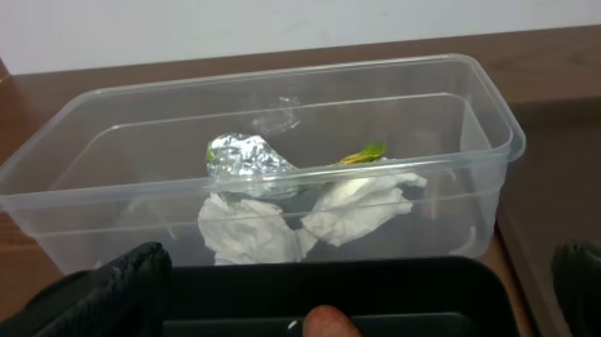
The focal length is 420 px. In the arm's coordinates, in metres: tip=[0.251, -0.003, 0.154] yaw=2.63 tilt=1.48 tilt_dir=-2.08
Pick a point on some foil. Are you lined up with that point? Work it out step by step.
Foil: pixel (250, 160)
Going straight down, the gripper lands: below the picture
Error right in the picture ~ -0.099 m
Error up in the picture ~ 0.211 m
Picture right, in the arm's axes = (cos(yaw), sin(yaw)) = (cos(2.63), sin(2.63)) = (-0.872, 0.490)
Picture up, in the arm's axes = (-sin(yaw), cos(yaw)) = (-0.490, -0.872)
Move = error right * picture right + error up * picture up = -0.099 * (-0.872, 0.490) + 0.211 * (-0.490, -0.872) = (-0.017, -0.233) m
Target = tip + move = (0.251, -0.003) + (-0.017, -0.233) = (0.234, -0.236) m
Distance to move = sqrt((-0.017)**2 + (-0.233)**2) = 0.234 m
Lined up (within 0.02 m)? 0.234 >= 0.02, so no
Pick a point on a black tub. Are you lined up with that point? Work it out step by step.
Black tub: pixel (330, 276)
Going straight down, the gripper lands: below the picture
Error right in the picture ~ -0.025 m
Error up in the picture ~ 0.095 m
Picture right, in the arm's axes = (cos(yaw), sin(yaw)) = (cos(2.63), sin(2.63)) = (-0.872, 0.490)
Picture up, in the arm's axes = (-sin(yaw), cos(yaw)) = (-0.490, -0.872)
Move = error right * picture right + error up * picture up = -0.025 * (-0.872, 0.490) + 0.095 * (-0.490, -0.872) = (-0.025, -0.095) m
Target = tip + move = (0.251, -0.003) + (-0.025, -0.095) = (0.226, -0.098) m
Distance to move = sqrt((-0.025)**2 + (-0.095)**2) = 0.098 m
Lined up (within 0.02 m)? 0.098 >= 0.02, so no
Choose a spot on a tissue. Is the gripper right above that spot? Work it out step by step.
Tissue: pixel (247, 233)
Going straight down, the gripper lands: below the picture
Error right in the picture ~ -0.077 m
Error up in the picture ~ 0.122 m
Picture right, in the arm's axes = (cos(yaw), sin(yaw)) = (cos(2.63), sin(2.63)) = (-0.872, 0.490)
Picture up, in the arm's axes = (-sin(yaw), cos(yaw)) = (-0.490, -0.872)
Move = error right * picture right + error up * picture up = -0.077 * (-0.872, 0.490) + 0.122 * (-0.490, -0.872) = (0.007, -0.144) m
Target = tip + move = (0.251, -0.003) + (0.007, -0.144) = (0.258, -0.147) m
Distance to move = sqrt(0.007**2 + (-0.144)**2) = 0.144 m
Lined up (within 0.02 m)? 0.144 >= 0.02, so no
